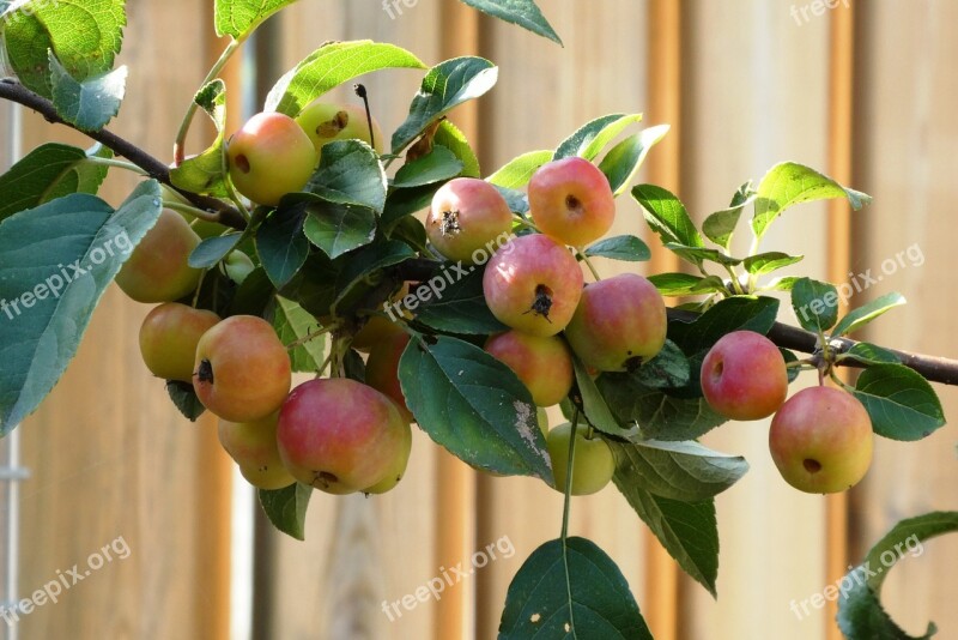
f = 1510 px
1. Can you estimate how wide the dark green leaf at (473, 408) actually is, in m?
0.027 m
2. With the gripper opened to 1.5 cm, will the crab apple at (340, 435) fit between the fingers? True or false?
False
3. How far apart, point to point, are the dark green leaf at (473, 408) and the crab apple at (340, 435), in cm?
3.6 cm
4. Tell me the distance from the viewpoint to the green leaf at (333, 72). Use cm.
44.5 cm
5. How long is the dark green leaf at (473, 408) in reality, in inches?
2.0 in
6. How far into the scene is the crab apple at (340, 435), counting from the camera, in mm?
396 mm
